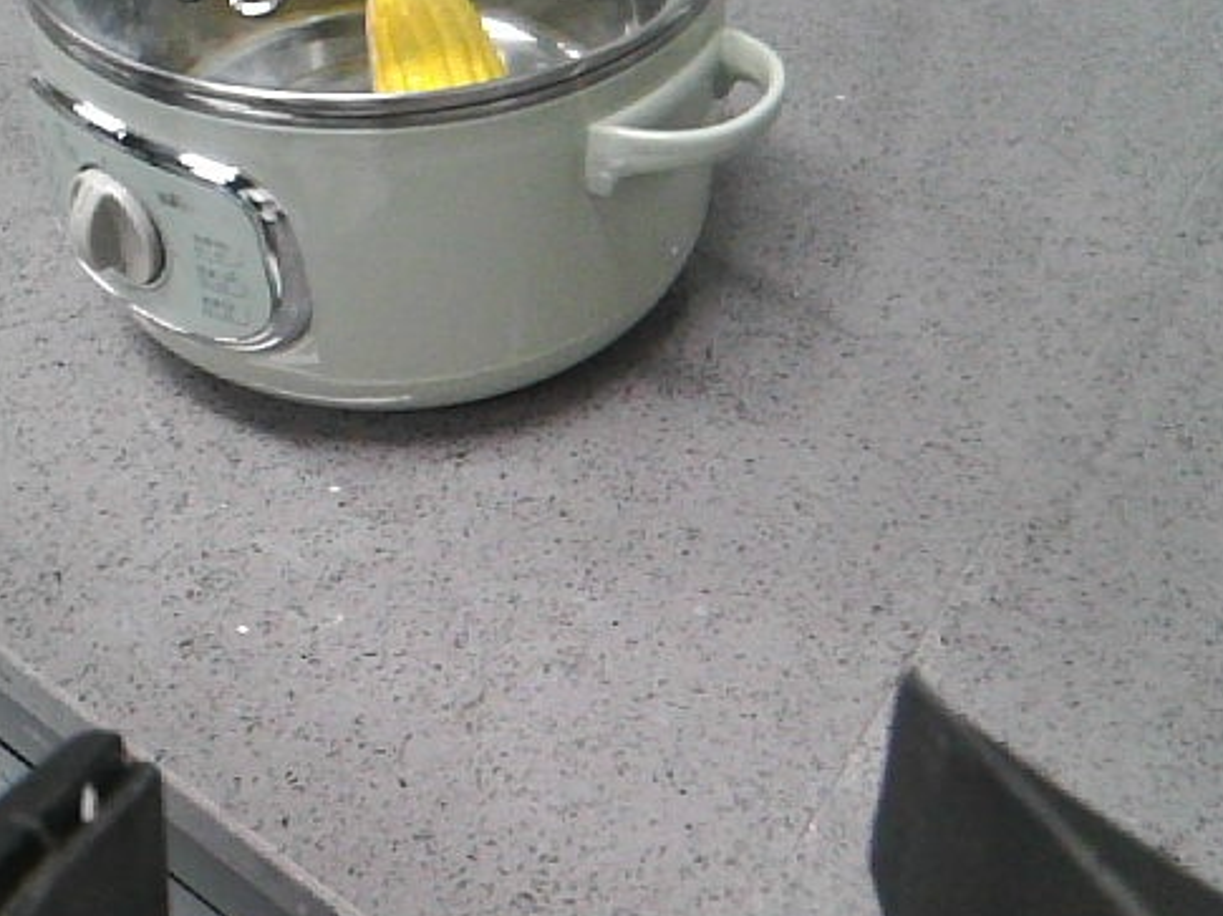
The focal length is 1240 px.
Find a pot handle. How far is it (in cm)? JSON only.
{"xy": [624, 147], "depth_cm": 36.6}
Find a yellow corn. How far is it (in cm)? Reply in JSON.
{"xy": [427, 34], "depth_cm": 45.3}
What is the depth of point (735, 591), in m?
0.405
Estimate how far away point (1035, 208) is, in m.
0.536
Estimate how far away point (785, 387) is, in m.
0.466
